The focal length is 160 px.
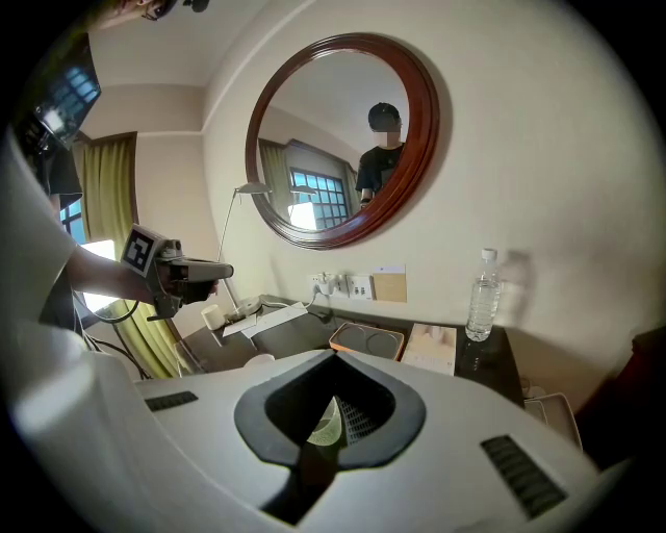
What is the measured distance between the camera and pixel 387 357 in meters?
0.32

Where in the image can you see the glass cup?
(325,422)

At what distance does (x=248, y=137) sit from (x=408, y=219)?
0.82 meters

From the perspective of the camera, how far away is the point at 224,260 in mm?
1230

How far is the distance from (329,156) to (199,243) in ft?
4.17

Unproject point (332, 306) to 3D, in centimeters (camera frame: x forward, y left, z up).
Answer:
(62.9, 1.5, -15.1)

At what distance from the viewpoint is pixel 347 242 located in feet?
1.54

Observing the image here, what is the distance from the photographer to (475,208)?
275 mm

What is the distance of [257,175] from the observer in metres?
0.64

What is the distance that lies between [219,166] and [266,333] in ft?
3.93

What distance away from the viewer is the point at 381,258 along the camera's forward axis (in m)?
0.45

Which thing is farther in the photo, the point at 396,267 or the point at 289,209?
the point at 289,209

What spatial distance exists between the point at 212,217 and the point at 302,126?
117.5 centimetres

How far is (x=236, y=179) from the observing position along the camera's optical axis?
0.76 m

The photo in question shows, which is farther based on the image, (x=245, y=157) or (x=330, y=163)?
(x=245, y=157)

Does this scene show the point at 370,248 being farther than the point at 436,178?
Yes

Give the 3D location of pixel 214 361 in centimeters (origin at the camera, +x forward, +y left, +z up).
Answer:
(39.3, 39.7, -30.1)

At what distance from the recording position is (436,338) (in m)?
0.33
